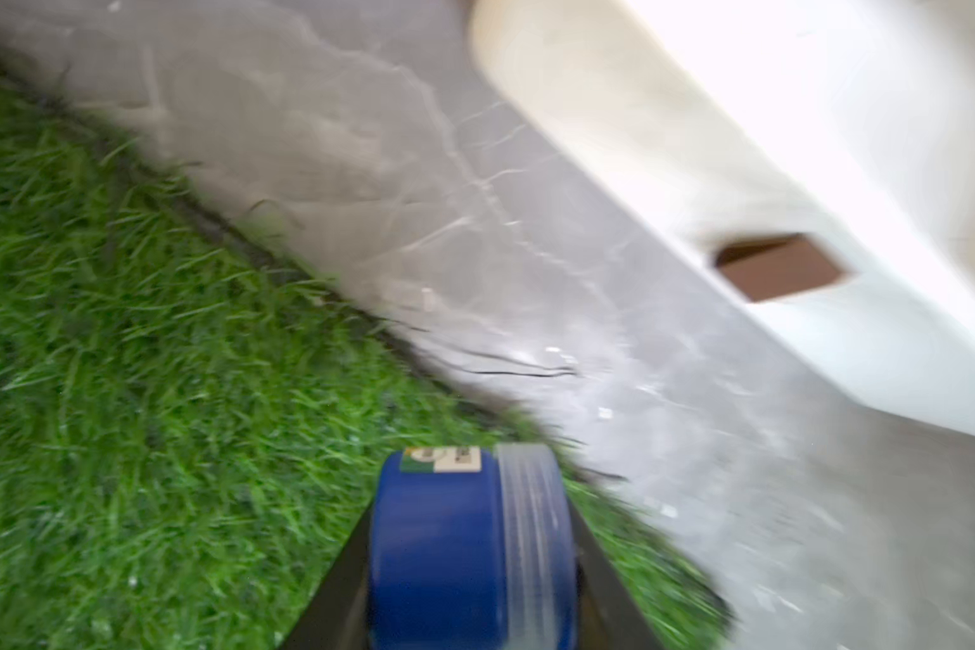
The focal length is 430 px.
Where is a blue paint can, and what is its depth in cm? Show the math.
Position in the image: (472, 552)
Edge pixels: (370, 560), (574, 551)
Size in the image = sqrt((574 - 370)^2 + (560 - 551)^2) = 204 px
Real size: about 3.7 cm
Depth = focal length * real size / size in the image = 430 * 3.7 / 204 = 7.8 cm
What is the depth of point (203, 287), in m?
0.14
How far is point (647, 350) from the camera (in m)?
0.19
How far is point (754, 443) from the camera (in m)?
0.20
